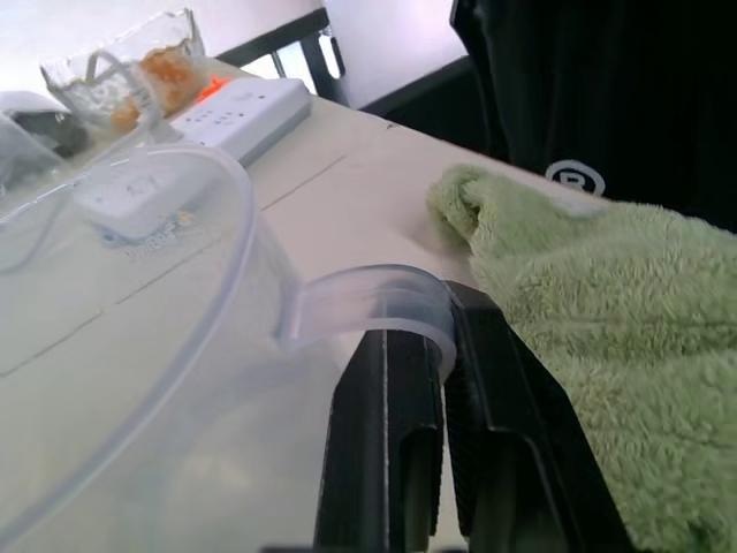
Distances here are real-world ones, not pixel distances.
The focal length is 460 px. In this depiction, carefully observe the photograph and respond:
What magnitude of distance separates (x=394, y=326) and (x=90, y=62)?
1.765 ft

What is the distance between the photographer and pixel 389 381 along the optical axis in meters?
0.065

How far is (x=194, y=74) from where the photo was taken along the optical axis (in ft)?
1.553

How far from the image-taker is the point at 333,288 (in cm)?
8.5

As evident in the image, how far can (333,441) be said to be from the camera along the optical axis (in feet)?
0.199

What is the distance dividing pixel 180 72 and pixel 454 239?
390 millimetres

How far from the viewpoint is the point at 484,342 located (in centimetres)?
7.1

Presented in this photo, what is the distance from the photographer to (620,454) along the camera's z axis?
10.0 centimetres

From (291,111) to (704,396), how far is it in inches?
13.48

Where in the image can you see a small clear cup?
[139,347]

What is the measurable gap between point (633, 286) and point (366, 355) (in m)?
0.091

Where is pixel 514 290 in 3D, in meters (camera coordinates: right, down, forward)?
(0.049, 0.005, 0.146)

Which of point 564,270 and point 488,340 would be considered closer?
point 488,340

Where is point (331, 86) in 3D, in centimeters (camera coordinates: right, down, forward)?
(-5.9, -35.7, 86.3)

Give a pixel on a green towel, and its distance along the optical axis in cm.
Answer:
(599, 289), 12.9 cm

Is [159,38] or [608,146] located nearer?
[608,146]

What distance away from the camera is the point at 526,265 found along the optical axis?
0.152m

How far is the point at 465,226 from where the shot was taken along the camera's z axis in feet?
0.665
